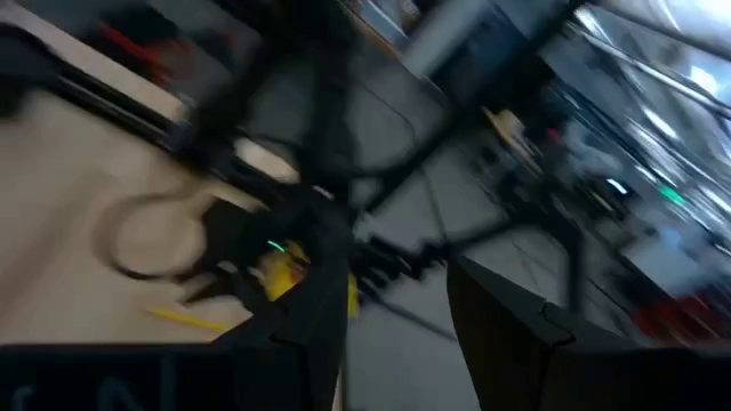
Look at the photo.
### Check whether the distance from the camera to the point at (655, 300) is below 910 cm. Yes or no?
Yes

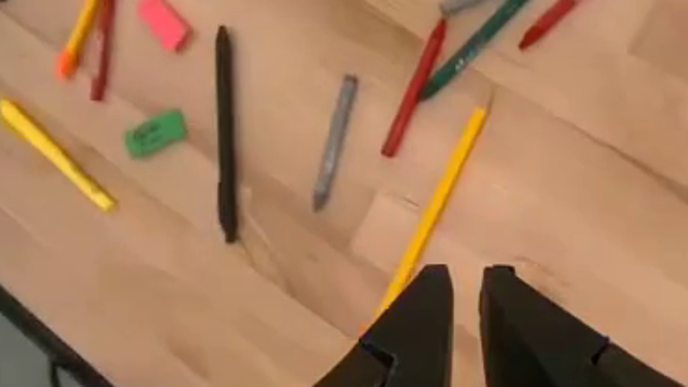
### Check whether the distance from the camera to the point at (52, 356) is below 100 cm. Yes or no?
Yes

